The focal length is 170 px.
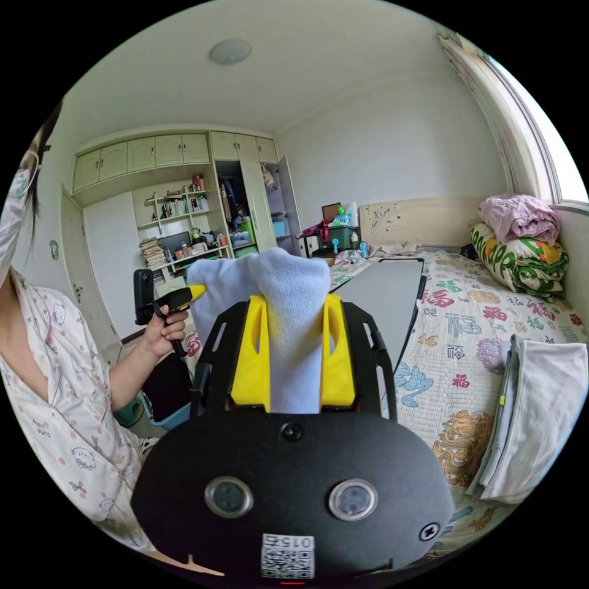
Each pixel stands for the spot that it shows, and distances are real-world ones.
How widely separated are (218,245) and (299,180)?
2308 millimetres

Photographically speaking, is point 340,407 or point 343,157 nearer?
point 340,407

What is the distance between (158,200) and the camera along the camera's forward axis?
2.478 m

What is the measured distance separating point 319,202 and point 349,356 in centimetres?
393.8

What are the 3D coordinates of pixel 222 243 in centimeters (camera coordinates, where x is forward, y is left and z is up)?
(312.8, 132.0, 110.5)

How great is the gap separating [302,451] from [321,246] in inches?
134.90

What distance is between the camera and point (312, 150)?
286.8 centimetres

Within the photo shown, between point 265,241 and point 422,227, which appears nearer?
point 422,227

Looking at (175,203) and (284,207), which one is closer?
(175,203)

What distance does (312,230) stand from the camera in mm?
3138

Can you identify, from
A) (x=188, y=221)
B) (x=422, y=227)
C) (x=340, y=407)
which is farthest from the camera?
(x=188, y=221)

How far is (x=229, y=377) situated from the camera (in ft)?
0.220

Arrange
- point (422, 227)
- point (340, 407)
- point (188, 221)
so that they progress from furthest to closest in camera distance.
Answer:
1. point (188, 221)
2. point (422, 227)
3. point (340, 407)

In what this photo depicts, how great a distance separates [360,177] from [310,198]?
121.2 cm

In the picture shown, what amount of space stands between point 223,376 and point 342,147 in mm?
3964

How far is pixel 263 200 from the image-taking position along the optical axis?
3.406 metres

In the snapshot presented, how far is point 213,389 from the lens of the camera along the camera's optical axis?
62mm

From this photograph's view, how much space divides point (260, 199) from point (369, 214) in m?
2.265

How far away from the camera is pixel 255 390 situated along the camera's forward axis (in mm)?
63

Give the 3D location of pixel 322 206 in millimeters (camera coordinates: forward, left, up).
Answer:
(3333, -685, 1993)

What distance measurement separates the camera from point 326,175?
2.966 m

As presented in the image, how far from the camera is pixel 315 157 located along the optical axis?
2912mm

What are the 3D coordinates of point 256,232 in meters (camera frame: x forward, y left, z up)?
(3.423, 0.709, 1.428)
